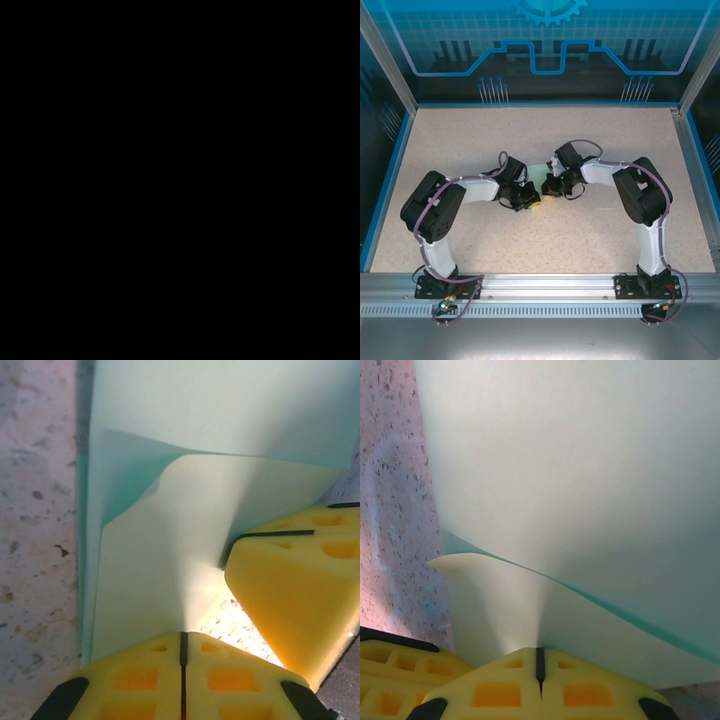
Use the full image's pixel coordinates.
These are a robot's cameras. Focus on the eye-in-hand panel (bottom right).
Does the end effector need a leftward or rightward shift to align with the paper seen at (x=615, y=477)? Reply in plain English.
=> To bring the tool in line with the paper seen at (x=615, y=477), nudge it right.
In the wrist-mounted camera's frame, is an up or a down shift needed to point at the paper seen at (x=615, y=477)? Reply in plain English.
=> In this camera frame, the fingers aim at the paper seen at (x=615, y=477) once they move up.
